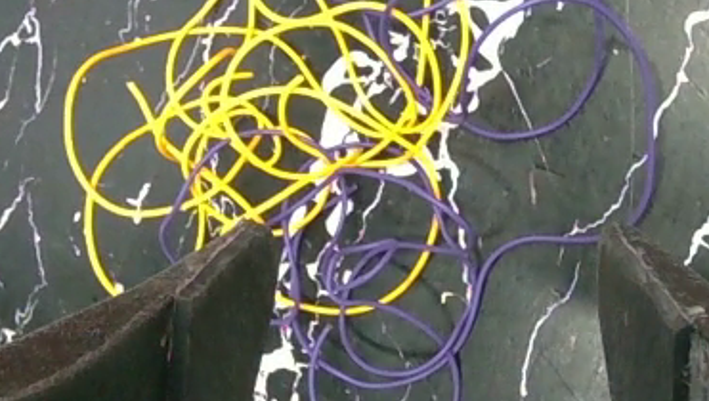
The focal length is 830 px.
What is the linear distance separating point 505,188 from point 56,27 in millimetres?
197

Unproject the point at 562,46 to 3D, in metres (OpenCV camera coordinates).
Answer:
(0.063, -0.046, 0.241)

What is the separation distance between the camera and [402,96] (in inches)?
10.53

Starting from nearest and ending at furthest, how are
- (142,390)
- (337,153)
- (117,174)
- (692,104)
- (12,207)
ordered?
(142,390) < (692,104) < (337,153) < (117,174) < (12,207)

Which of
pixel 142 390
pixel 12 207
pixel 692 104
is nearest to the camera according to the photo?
pixel 142 390

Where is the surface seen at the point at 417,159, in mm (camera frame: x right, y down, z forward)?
(21, -13, 264)

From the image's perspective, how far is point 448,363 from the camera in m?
0.263

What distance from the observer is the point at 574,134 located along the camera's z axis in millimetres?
240

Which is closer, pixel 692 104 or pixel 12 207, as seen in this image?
pixel 692 104

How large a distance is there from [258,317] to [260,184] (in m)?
0.154

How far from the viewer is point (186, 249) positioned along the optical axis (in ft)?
1.025

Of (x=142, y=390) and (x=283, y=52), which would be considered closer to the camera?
(x=142, y=390)

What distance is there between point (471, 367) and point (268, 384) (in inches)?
2.98

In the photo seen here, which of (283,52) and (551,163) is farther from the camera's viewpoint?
(283,52)

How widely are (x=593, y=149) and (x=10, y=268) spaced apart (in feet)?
0.792

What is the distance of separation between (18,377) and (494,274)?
0.609 feet

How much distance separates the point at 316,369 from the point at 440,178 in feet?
0.257

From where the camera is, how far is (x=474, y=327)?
10.15 inches

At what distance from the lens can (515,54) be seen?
248mm

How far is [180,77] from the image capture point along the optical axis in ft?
1.020

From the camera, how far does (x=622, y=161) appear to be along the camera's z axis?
233 millimetres

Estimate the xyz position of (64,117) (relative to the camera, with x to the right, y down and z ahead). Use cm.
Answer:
(-11.1, -3.3, 34.0)

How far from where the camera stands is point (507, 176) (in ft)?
0.822
